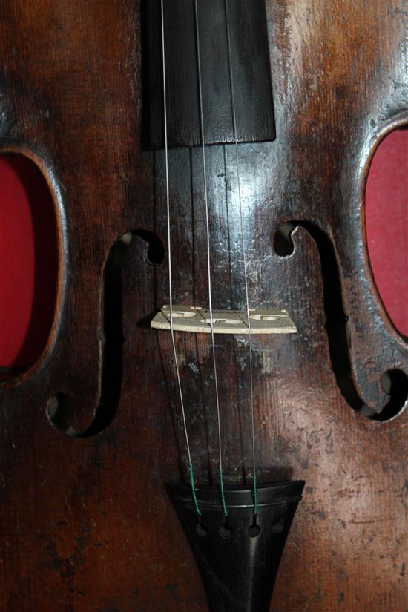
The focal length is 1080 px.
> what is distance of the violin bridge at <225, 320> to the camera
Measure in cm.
About 32.9 cm from the camera.
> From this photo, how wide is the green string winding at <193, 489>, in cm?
I'd put it at 0.1 cm.
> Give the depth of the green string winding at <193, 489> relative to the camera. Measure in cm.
The camera is 32.4 cm from the green string winding at <193, 489>.
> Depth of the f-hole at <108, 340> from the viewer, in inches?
The camera is 13.7 in from the f-hole at <108, 340>.
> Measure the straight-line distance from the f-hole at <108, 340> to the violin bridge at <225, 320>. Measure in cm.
I get 4.3 cm.
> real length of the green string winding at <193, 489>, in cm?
1.6 cm end to end.
